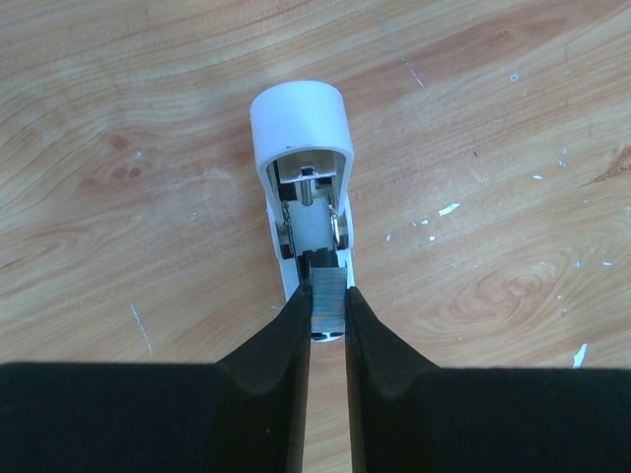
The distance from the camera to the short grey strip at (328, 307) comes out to 144 mm.
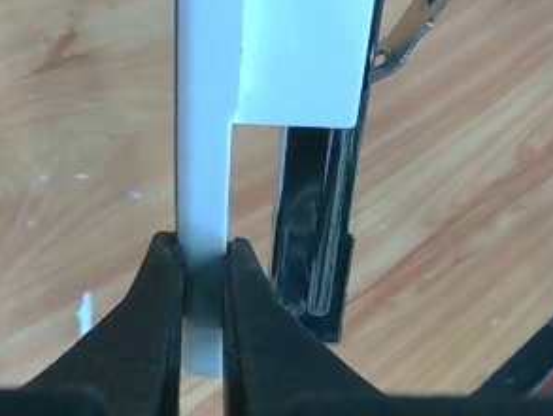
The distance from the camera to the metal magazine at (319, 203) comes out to 138 mm.
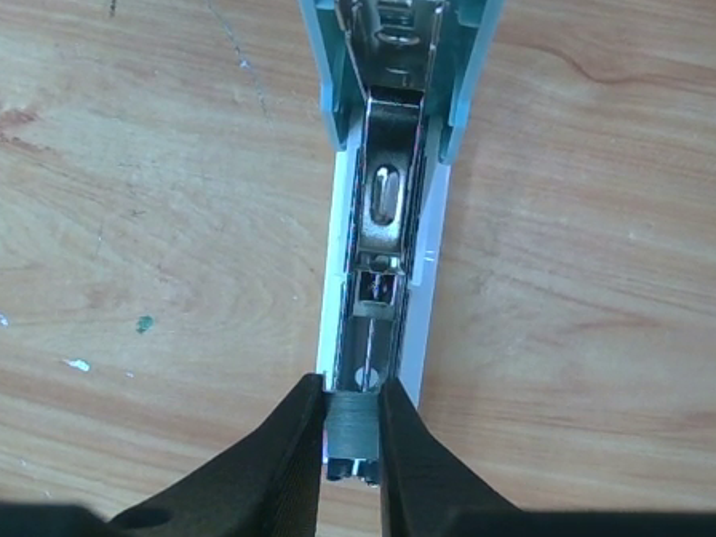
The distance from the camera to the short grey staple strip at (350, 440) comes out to 145 mm.
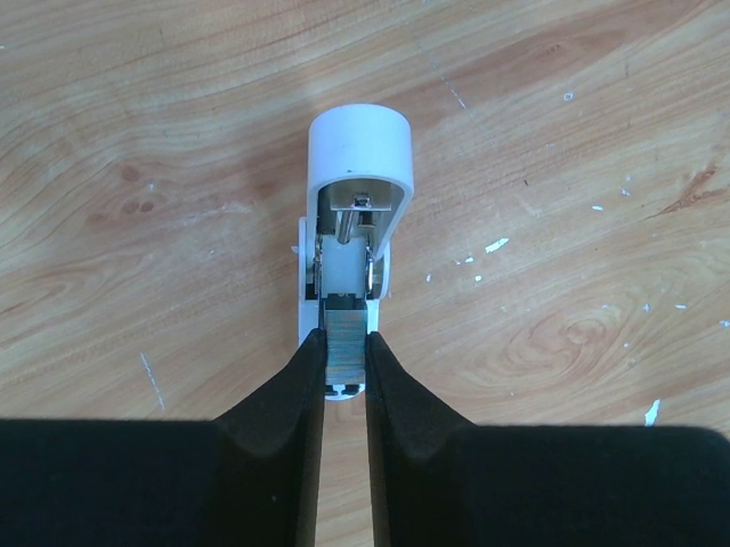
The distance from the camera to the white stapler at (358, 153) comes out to 92 mm.
